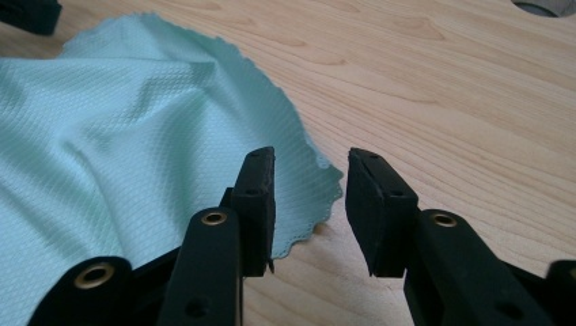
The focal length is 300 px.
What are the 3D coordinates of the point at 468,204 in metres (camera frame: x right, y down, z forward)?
(0.089, 0.020, 0.144)

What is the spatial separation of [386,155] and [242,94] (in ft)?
0.295

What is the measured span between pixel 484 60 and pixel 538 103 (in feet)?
0.143

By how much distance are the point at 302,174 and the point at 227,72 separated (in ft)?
0.293

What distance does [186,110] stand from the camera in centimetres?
17.4

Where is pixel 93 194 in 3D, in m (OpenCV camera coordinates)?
(-0.103, 0.017, 0.156)

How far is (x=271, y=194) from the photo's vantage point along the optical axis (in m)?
0.081

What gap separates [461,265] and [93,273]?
7.3 centimetres

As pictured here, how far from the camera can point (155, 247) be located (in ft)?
0.382

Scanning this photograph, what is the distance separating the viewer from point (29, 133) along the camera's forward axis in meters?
0.172

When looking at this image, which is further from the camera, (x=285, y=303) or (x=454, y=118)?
(x=454, y=118)

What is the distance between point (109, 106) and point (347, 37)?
16.5cm

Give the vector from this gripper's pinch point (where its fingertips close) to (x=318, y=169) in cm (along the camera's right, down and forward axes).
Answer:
(0.5, -0.6, 1.9)

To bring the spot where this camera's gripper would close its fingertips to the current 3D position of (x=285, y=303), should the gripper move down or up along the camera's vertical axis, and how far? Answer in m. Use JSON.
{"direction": "down", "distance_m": 0.051}

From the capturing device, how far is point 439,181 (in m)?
0.151

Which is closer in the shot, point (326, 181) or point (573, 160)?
point (326, 181)

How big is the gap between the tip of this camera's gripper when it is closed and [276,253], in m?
0.042

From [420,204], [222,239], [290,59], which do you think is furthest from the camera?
[290,59]

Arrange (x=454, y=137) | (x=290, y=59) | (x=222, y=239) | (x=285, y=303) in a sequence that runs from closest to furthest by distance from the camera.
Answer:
1. (x=222, y=239)
2. (x=285, y=303)
3. (x=454, y=137)
4. (x=290, y=59)

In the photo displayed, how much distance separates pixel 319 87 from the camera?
189 mm

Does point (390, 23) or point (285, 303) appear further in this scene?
point (390, 23)

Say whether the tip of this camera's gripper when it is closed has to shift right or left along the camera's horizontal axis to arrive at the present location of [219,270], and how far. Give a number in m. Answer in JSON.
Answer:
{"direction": "left", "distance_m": 0.022}

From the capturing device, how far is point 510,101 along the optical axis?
6.99 inches

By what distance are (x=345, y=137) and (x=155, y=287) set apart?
0.129 metres

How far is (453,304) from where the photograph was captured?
0.175ft

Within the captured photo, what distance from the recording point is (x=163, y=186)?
0.145 m

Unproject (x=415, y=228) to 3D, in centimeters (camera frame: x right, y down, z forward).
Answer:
(3.2, 1.6, 7.3)
